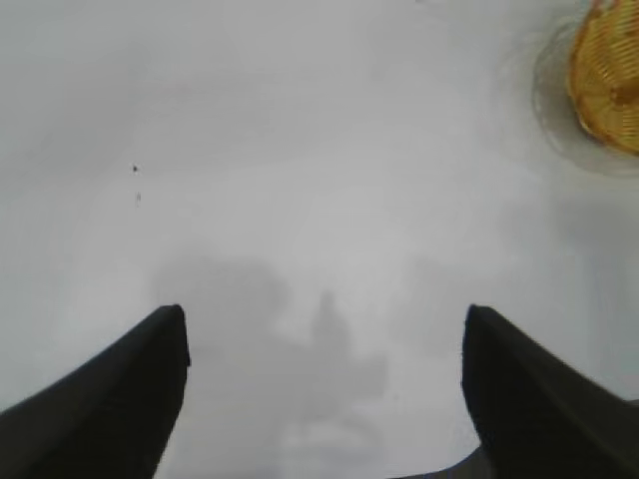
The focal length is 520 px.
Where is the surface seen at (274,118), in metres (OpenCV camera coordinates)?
(-0.035, -0.072, 0.345)

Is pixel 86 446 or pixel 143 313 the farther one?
pixel 143 313

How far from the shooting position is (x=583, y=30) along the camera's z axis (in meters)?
0.311

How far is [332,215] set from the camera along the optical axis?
1.116 feet

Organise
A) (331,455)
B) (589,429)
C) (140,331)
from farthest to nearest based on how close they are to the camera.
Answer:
(331,455)
(140,331)
(589,429)

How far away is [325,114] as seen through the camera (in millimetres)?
347

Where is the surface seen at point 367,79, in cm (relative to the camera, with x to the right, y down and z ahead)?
(2.8, -10.0, 35.0)

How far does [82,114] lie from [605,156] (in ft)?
1.146

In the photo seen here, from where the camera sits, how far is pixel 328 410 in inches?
12.87

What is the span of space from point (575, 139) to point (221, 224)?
0.245 m

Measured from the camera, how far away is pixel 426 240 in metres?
0.341

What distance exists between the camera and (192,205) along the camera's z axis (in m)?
0.337

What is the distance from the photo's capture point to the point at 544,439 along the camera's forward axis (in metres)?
0.084

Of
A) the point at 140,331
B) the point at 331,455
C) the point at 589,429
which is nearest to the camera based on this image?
the point at 589,429

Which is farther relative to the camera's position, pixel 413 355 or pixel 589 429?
pixel 413 355

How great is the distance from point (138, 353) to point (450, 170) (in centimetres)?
28.4

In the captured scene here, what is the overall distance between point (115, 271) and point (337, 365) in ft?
0.506

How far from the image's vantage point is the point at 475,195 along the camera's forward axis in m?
0.345

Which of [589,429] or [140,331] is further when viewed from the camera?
[140,331]

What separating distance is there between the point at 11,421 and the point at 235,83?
0.299 m

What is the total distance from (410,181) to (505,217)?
0.067 m

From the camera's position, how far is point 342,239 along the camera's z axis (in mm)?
339

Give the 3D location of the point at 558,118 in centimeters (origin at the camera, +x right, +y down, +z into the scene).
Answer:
(15.8, -7.4, 35.3)
